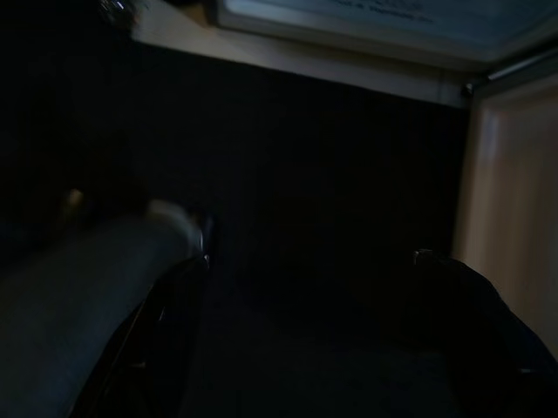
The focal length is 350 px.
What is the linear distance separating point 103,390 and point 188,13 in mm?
609

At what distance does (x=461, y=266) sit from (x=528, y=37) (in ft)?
1.612

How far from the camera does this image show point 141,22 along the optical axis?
21.54 inches

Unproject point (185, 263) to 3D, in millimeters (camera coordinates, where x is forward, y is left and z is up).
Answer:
(98, 27, -16)

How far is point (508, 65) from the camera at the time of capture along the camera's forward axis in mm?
499

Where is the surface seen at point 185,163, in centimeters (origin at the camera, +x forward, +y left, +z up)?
(56.7, 15.3, 6.7)

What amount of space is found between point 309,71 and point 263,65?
78 mm

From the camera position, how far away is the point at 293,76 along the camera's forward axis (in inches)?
23.12

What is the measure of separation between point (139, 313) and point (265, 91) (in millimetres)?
549

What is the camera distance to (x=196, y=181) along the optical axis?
0.568 meters

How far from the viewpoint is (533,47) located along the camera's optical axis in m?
0.437

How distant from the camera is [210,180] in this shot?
1.872ft

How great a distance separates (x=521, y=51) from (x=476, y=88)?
116 millimetres

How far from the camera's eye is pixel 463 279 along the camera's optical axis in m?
0.086

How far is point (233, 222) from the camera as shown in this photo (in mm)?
577

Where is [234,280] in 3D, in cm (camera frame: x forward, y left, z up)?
(58.4, 7.7, -12.7)

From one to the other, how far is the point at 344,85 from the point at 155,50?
1.032 ft

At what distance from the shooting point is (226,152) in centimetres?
57.5
